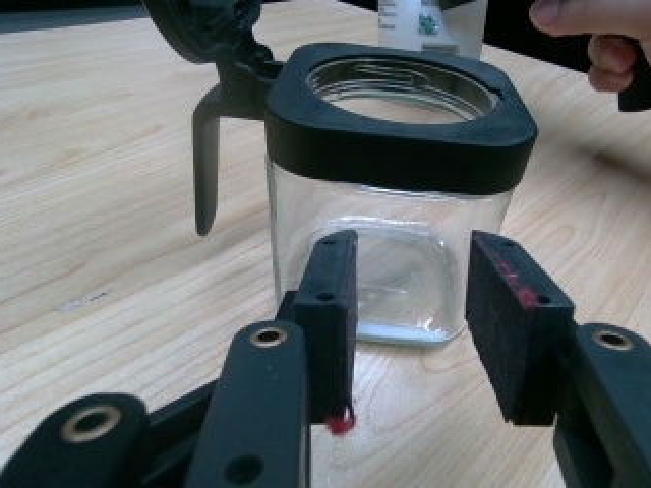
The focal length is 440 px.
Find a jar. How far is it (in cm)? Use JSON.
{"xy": [397, 151], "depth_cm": 10.7}
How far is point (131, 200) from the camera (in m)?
0.211
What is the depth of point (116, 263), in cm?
17.8
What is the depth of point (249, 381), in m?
0.060
